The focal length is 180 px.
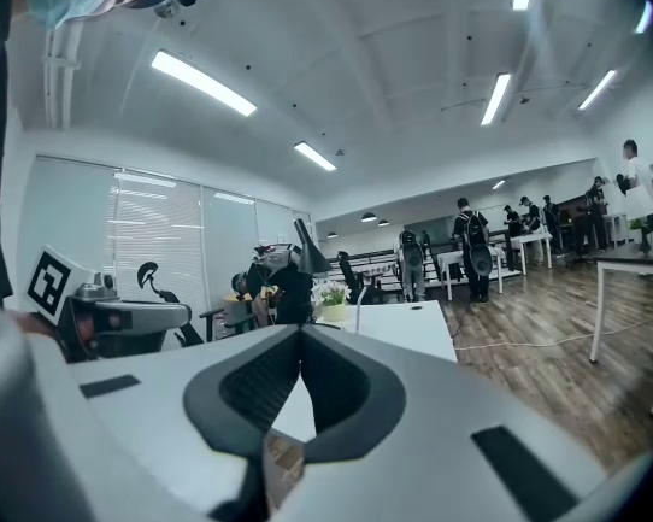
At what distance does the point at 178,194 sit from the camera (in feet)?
6.417

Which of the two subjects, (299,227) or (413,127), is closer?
(299,227)

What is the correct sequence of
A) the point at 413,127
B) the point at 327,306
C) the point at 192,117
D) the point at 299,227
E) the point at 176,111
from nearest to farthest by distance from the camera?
1. the point at 299,227
2. the point at 327,306
3. the point at 176,111
4. the point at 192,117
5. the point at 413,127

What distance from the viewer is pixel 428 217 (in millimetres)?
4814

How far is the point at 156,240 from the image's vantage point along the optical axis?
167.3cm

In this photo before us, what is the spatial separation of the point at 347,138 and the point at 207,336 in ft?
14.613

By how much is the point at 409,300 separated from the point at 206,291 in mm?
3197

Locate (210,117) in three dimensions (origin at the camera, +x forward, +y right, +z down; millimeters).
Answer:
(2054, -1852, -2304)

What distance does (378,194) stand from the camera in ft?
14.133

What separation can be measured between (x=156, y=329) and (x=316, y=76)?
11.058ft

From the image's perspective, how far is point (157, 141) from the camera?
1.628 m

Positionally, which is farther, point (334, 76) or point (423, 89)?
point (423, 89)

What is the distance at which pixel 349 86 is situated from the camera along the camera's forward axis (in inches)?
87.63

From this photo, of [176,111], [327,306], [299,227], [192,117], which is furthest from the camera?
[192,117]

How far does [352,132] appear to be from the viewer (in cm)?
342.8

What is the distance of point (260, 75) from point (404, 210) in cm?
480.6

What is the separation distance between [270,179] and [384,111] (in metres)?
2.798

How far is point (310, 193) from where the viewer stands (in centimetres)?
491.1

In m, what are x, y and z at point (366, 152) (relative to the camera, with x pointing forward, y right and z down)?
(4.126, 1.079, -2.719)

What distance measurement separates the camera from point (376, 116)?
3001mm

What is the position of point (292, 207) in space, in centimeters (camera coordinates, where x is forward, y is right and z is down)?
(412.4, -80.5, -125.3)

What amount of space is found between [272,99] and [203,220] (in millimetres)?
2262
